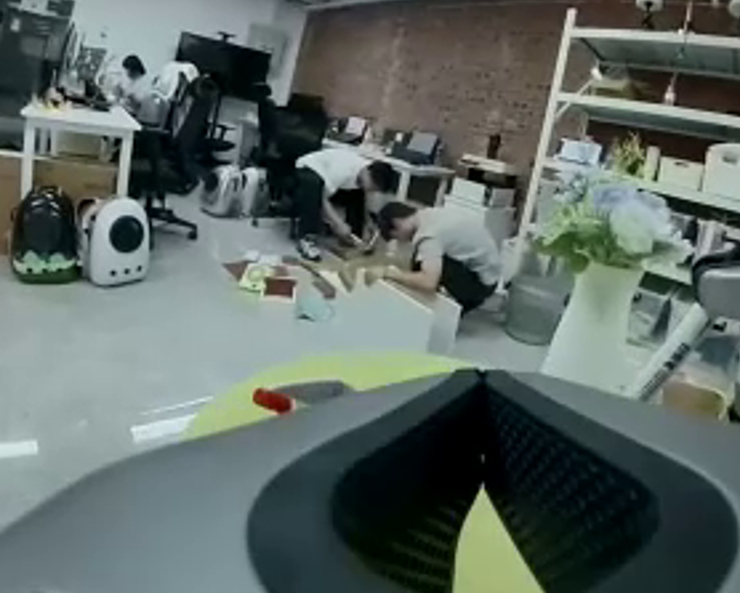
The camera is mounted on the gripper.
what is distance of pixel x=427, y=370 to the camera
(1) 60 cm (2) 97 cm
1
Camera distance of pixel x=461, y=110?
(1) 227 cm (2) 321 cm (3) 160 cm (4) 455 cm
2
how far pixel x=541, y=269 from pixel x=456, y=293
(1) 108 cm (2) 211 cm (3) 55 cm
1
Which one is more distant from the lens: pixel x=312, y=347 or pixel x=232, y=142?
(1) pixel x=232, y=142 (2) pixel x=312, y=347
1
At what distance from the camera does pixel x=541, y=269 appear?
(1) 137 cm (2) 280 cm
2
